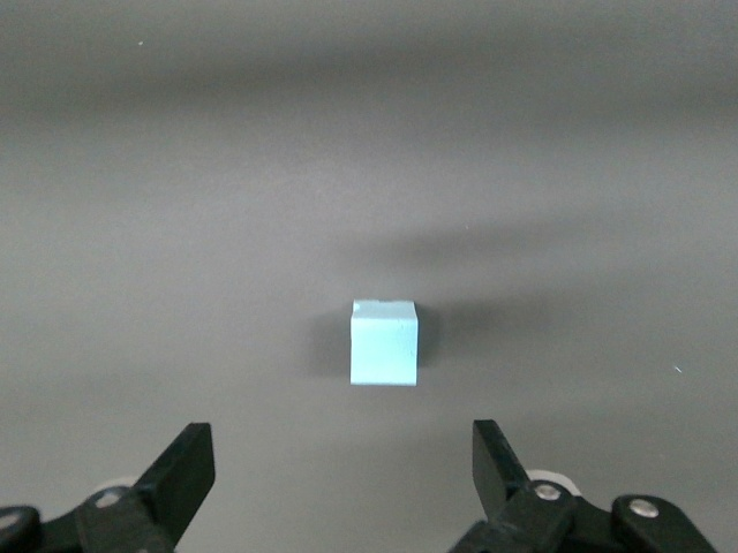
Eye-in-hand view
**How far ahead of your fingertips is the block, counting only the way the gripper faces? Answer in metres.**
The along-axis distance from the fingertips to the block works out to 0.216 m.

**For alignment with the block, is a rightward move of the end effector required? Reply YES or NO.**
YES

